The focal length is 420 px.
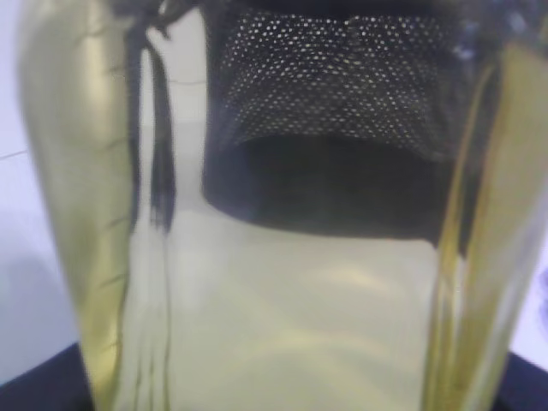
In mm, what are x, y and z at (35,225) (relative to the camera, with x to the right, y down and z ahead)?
(-124, 18, 221)

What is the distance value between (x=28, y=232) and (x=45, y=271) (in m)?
0.034

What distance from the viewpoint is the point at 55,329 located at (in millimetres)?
169

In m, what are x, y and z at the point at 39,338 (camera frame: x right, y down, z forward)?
(-0.090, 0.057, 0.164)

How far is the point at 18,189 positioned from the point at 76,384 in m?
0.214

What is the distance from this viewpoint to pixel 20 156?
27.7cm

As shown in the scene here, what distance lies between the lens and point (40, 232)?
0.712 ft

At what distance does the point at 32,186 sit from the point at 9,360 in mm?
123

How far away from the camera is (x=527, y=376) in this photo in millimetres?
70

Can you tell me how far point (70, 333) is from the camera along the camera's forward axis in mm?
169

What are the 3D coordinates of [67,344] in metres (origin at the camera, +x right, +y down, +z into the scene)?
(-0.080, 0.059, 0.165)

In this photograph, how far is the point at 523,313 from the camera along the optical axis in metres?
0.180

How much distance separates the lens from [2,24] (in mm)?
523

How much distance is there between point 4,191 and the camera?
24.5cm

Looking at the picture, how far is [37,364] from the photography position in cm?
15.6
